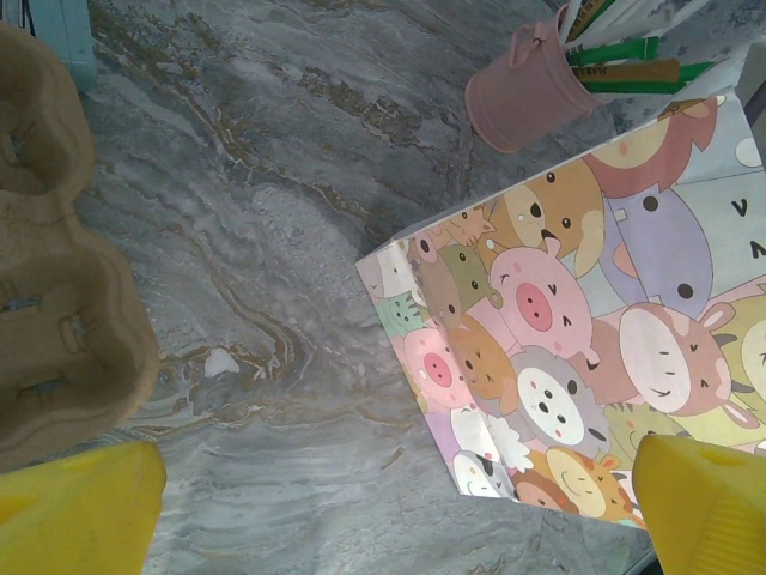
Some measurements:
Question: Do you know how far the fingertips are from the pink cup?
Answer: 420 mm.

